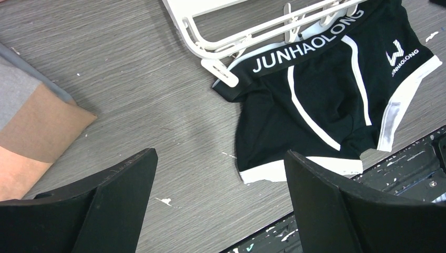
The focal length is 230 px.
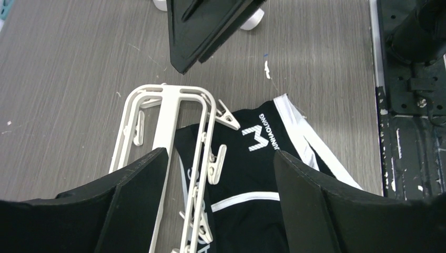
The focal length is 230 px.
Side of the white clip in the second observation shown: left.
